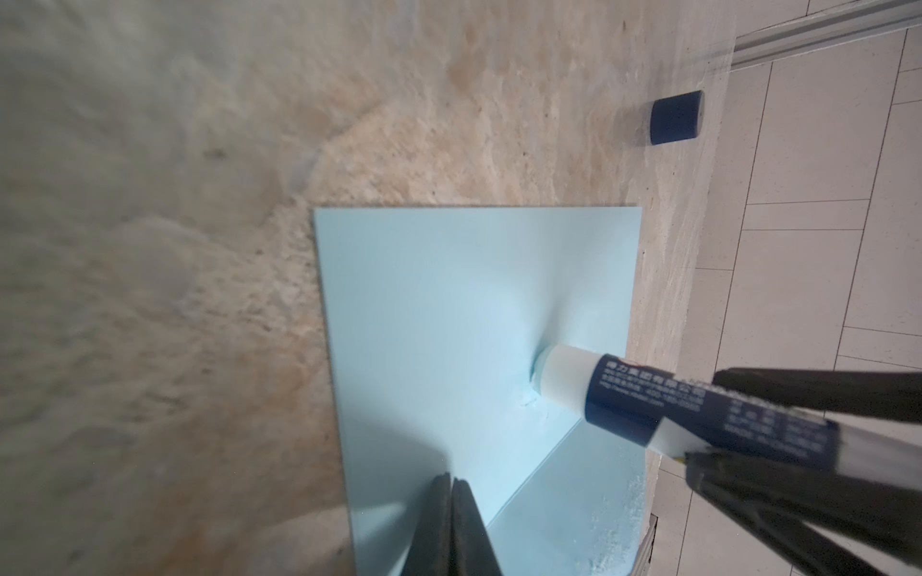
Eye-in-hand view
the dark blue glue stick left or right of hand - right
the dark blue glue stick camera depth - 0.097 m
